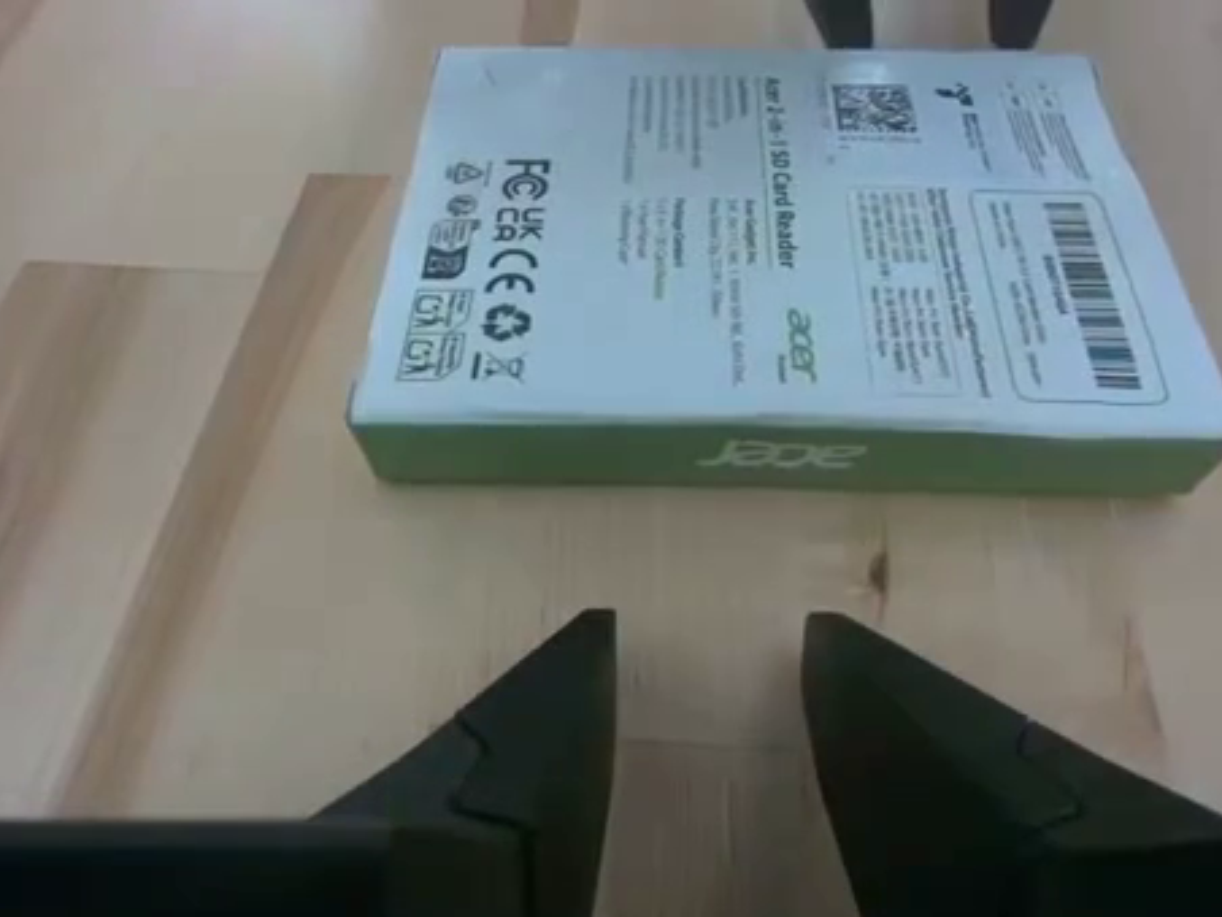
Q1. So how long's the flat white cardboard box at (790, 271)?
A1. Best guess, 10.7cm.

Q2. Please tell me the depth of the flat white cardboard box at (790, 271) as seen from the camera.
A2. I'd estimate 11.8cm.

